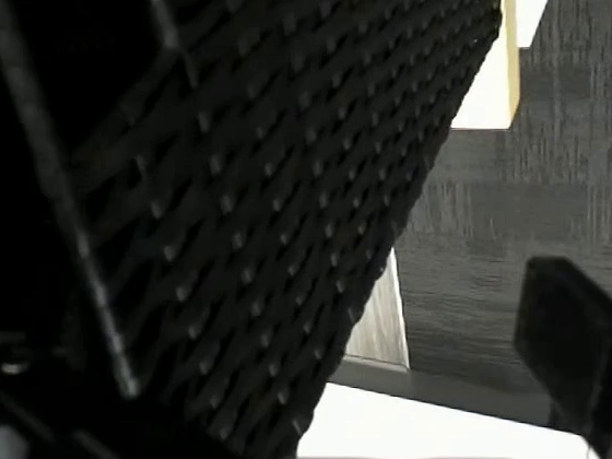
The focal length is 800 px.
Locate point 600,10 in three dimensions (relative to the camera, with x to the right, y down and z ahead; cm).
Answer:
(44.4, -34.0, 133.5)

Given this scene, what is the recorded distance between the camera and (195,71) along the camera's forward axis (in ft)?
0.511

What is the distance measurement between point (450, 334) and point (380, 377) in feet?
0.769

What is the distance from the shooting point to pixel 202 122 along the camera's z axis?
16.1 cm

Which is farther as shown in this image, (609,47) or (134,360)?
(609,47)

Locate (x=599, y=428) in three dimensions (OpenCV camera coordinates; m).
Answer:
(0.048, 0.033, 0.146)

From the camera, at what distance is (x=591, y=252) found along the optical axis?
1.607 m

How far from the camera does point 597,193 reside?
1529 millimetres

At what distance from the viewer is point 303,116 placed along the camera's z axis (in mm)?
208

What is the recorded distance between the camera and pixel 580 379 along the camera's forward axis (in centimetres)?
15.1

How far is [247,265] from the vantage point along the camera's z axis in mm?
185

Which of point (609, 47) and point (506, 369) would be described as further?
point (506, 369)

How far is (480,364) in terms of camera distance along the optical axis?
1.873 metres

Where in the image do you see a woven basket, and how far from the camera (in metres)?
[263, 115], 0.186 metres

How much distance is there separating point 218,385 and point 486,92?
347mm

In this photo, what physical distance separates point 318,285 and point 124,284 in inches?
3.72

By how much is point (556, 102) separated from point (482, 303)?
48.9 cm

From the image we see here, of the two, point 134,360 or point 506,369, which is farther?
point 506,369
